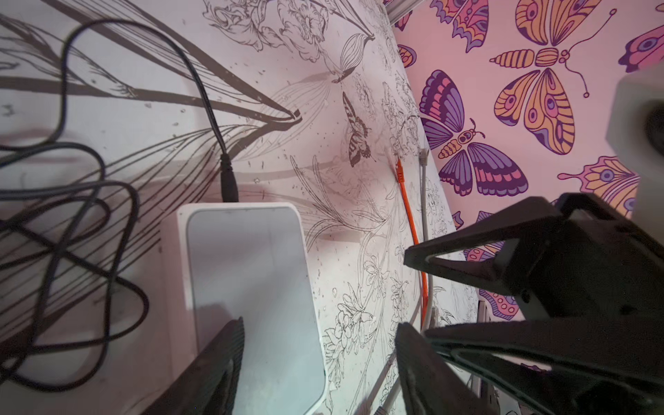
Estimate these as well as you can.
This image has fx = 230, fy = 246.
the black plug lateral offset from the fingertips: 4.7 cm left.
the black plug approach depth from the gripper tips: 5.6 cm.
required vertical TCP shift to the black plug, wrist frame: 3.9 cm up.
